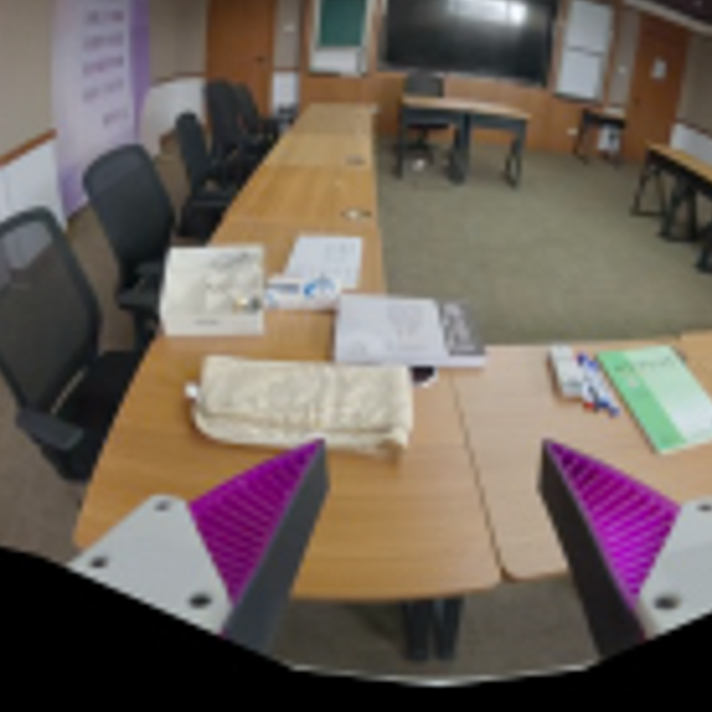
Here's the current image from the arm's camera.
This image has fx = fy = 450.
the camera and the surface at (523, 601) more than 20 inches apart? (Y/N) Y
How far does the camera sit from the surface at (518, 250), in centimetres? Its depth is about 294.1 centimetres.
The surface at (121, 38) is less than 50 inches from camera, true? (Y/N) N
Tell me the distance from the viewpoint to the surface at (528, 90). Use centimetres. It's roughly 490.0 centimetres from the lens.
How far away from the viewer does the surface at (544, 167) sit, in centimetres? It's about 478.1 centimetres away.
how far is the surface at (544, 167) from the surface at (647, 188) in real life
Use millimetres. About 1404 millimetres, straight-line.
